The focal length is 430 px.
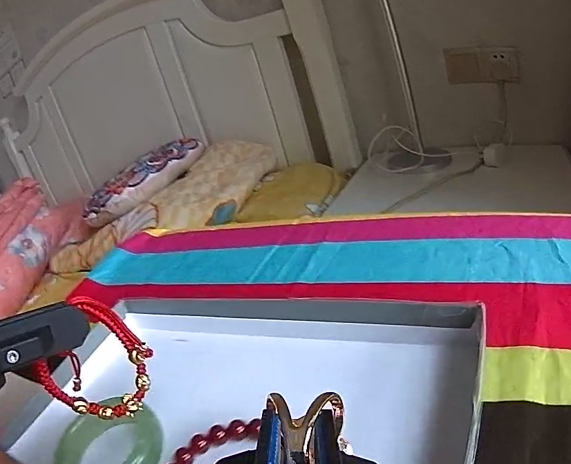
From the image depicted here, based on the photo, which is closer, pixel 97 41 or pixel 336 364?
pixel 336 364

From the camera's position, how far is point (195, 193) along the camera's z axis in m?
0.982

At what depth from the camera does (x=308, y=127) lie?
113.2 cm

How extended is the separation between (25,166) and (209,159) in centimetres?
120.3

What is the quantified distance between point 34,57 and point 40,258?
95.0 cm

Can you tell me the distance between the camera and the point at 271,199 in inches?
39.17

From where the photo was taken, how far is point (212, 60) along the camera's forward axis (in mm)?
1126

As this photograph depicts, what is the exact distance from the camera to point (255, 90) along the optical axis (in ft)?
3.688

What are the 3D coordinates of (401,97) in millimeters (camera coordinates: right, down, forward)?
(282, -347, 1009)

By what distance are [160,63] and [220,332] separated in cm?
111.6

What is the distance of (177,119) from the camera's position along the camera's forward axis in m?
1.271

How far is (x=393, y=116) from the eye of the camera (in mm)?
1040

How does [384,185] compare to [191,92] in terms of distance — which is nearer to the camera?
[384,185]

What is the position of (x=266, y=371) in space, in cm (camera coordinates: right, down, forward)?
(-1.2, 8.9, 26.3)

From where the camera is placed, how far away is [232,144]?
1.171 meters

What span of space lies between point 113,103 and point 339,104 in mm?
783

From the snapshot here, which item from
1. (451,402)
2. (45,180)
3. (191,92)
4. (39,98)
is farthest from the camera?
(45,180)
